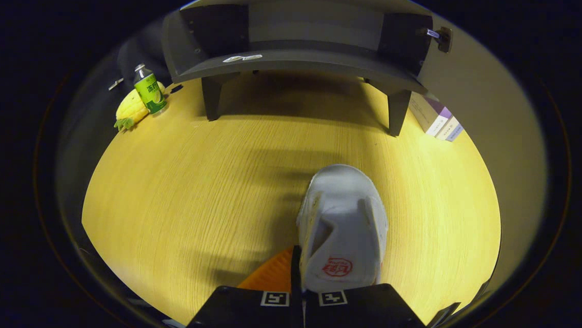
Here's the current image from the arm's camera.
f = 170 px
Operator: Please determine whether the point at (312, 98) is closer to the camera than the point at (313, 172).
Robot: no
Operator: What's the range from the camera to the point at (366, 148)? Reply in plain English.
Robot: It's 22.6 cm away.
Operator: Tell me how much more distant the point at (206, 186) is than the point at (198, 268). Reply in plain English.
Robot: The point at (206, 186) is 6.4 cm farther back.
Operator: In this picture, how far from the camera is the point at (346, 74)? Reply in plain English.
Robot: It's 16.6 cm away.
